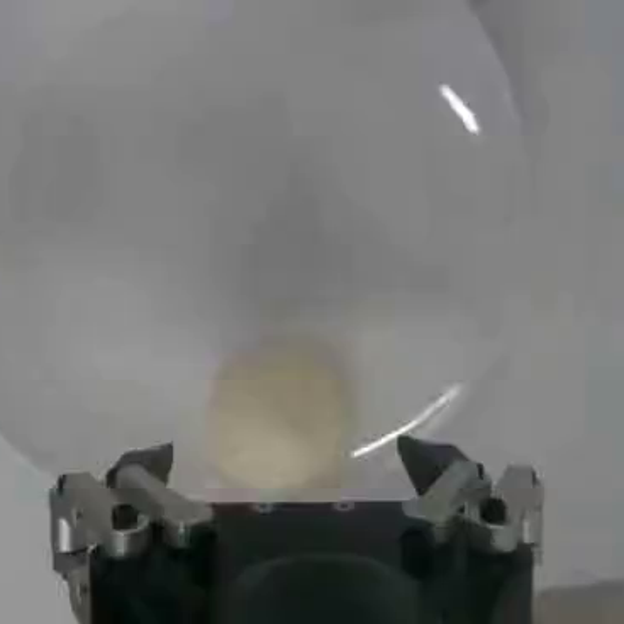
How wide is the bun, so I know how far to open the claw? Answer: That'd be about 8.7 centimetres.
